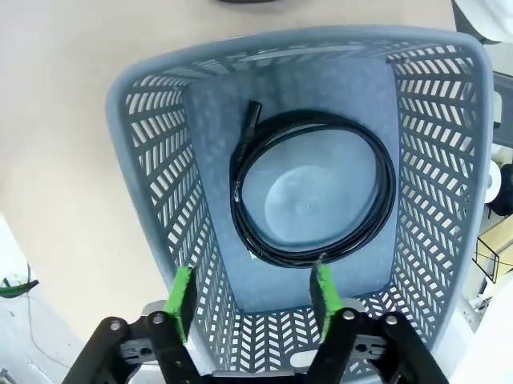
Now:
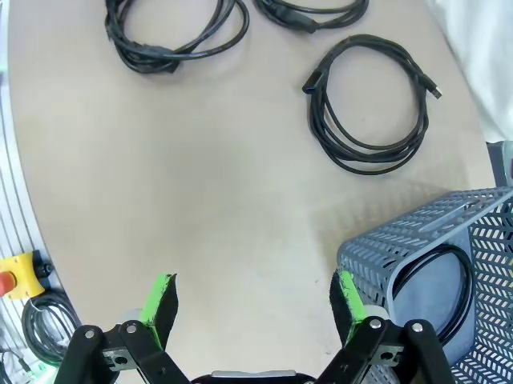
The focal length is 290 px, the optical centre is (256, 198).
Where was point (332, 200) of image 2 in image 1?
[185, 29]
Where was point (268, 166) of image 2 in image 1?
out of view
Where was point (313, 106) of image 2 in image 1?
out of view
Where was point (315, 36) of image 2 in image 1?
out of view
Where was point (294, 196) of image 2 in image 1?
[142, 22]
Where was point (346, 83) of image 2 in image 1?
out of view
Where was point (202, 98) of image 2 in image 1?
out of view
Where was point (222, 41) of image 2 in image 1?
out of view
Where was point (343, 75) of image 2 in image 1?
out of view
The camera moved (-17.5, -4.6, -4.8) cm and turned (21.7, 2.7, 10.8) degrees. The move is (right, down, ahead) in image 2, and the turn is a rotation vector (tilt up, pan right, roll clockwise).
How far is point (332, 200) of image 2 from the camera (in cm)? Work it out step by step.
Match in image 1: (185, 29)
Lens distortion: too large to triangulate
Depth by eye ≈ 30.4 cm
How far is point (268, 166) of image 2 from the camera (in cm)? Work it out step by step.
Match in image 1: out of view, so can't triangulate
Depth by eye ≈ 29.6 cm
